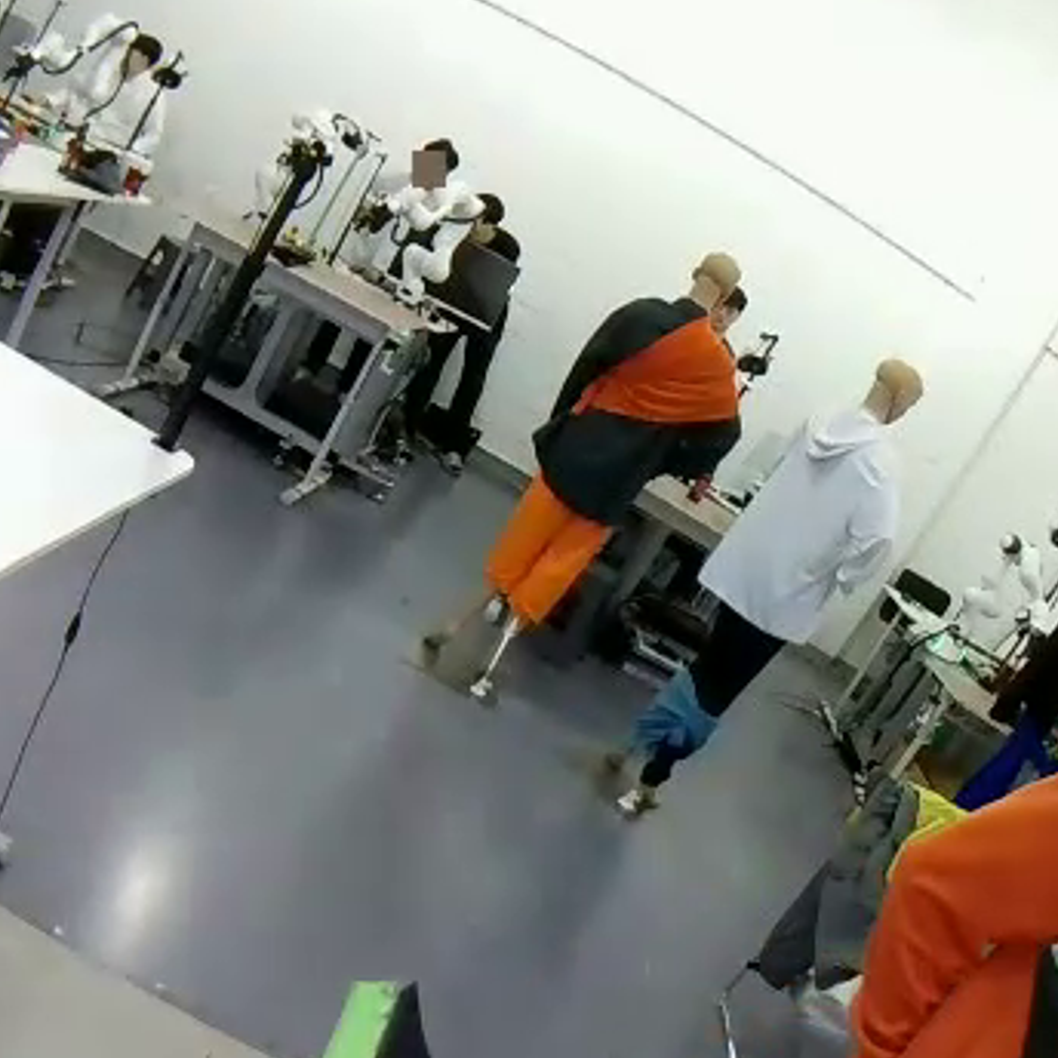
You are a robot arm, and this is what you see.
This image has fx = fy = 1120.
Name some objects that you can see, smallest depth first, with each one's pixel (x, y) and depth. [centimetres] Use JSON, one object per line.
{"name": "black pole", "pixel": [306, 158], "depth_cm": 159.4}
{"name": "mannequin", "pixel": [825, 521], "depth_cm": 319.5}
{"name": "mannequin", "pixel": [650, 395], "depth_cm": 334.4}
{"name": "black electronic device", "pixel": [103, 170], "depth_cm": 334.5}
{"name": "black electronic device", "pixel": [481, 281], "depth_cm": 472.8}

